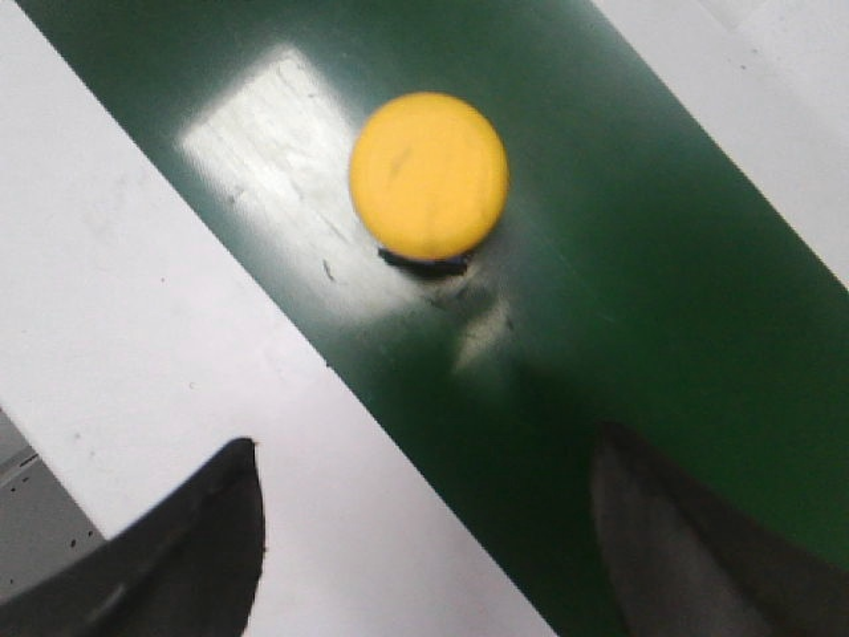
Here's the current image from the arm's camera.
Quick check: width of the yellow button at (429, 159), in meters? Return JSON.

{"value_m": 0.038}

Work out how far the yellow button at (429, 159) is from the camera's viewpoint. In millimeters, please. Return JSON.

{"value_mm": 158}

